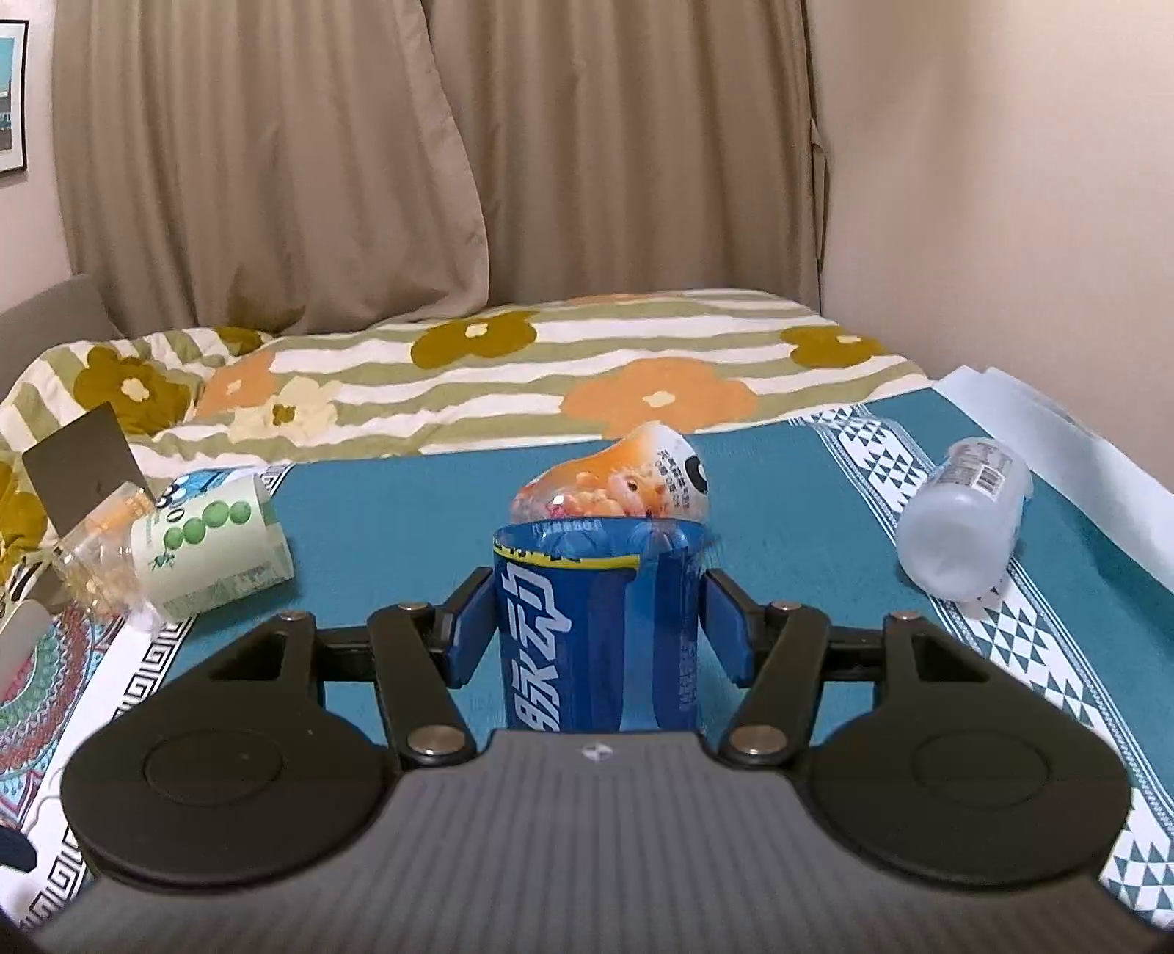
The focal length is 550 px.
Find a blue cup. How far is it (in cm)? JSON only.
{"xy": [596, 601], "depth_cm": 11.4}
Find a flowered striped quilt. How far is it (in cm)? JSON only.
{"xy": [580, 369], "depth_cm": 93.4}
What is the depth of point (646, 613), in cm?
11.7
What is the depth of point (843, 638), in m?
0.088
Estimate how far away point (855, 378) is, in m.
0.796
